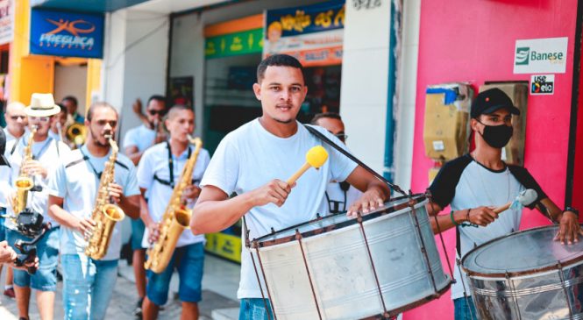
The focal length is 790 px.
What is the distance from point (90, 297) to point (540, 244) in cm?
334

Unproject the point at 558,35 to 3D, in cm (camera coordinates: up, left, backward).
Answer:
(83, -178, -530)

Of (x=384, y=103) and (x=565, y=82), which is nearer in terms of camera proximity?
(x=565, y=82)

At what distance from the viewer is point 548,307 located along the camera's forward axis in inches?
131

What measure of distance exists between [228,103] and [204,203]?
704 centimetres

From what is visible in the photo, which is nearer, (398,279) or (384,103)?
(398,279)

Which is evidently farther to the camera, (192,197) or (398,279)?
(192,197)

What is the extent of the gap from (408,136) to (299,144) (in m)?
2.78

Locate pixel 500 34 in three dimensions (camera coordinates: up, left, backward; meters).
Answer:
(0.89, -1.48, -5.64)

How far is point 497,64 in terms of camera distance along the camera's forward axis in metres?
5.65

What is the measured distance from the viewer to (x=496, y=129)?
4453mm

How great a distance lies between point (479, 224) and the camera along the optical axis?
411 cm

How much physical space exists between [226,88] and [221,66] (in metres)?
0.34

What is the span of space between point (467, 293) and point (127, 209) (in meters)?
2.88

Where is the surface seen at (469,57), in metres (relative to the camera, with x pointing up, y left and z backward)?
(0.75, -1.30, -5.82)

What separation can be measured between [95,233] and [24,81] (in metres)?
9.61

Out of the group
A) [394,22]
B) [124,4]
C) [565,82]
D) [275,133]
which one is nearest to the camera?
[275,133]

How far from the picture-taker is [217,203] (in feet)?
11.0

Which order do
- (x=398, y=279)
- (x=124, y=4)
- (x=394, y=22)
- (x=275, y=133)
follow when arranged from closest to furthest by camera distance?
1. (x=398, y=279)
2. (x=275, y=133)
3. (x=394, y=22)
4. (x=124, y=4)

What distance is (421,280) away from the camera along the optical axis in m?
3.00

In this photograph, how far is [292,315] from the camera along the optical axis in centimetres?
308

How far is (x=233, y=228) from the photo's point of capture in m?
10.2

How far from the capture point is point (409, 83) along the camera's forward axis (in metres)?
6.25
